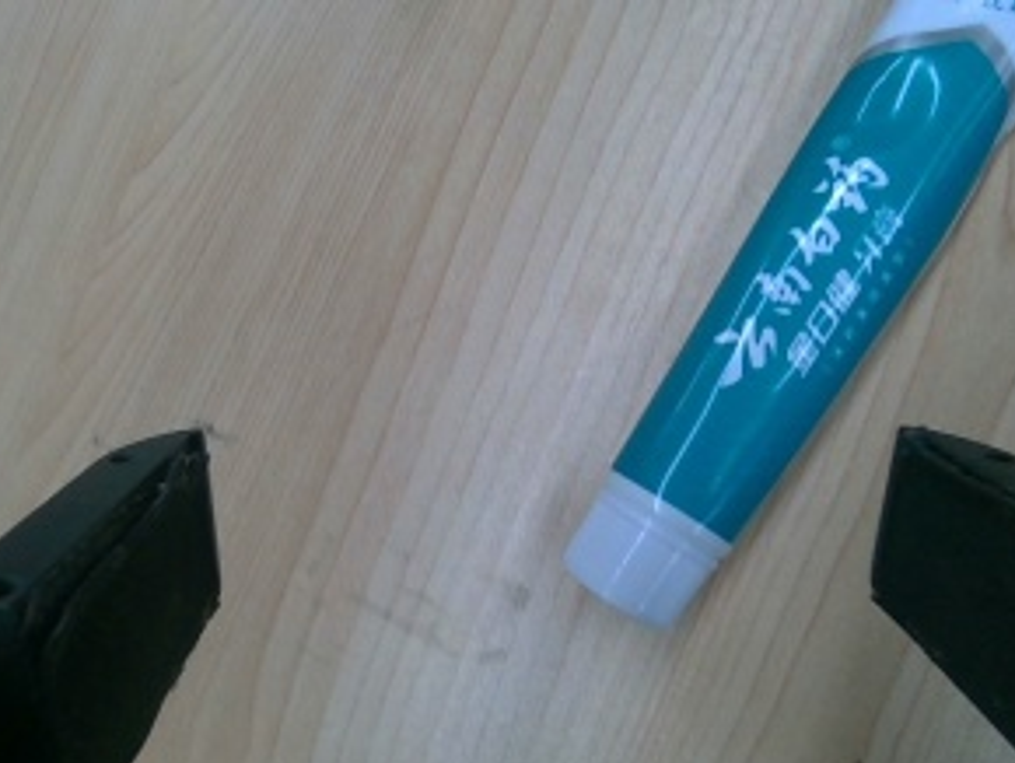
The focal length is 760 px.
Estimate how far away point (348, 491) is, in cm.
20.5
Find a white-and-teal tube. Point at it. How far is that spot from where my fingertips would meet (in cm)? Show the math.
Where the fingertips would meet: pixel (527, 470), depth ~ 11.4 cm
White-and-teal tube: pixel (953, 71), depth ~ 14.9 cm
Forward = object depth - fingertip depth = 14.9 - 11.4 = 3.5 cm
Right of the fingertips ~ 8.8 cm
Down from the fingertips ~ -7.7 cm
Distance = sqrt(forward**2 + right**2 + down**2) = sqrt(3.5**2 + 8.8**2 + (-7.7)**2) = 12.2 cm
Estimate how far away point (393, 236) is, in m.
0.208
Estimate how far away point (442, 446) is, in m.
0.198
